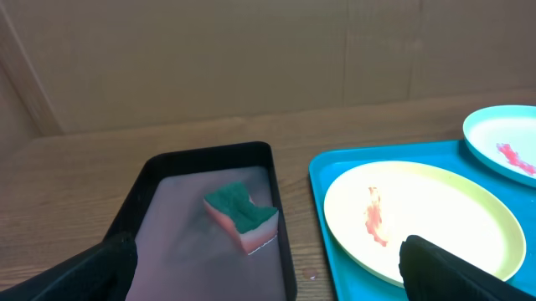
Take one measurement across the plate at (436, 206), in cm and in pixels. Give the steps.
Real size ~ 18.2 cm
Opposite edges: (329, 227), (514, 217)
Apparent size = sqrt((514 - 329)**2 + (227 - 217)**2) = 185 px
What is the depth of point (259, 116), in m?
0.604
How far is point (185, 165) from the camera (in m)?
0.422
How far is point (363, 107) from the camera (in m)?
0.590
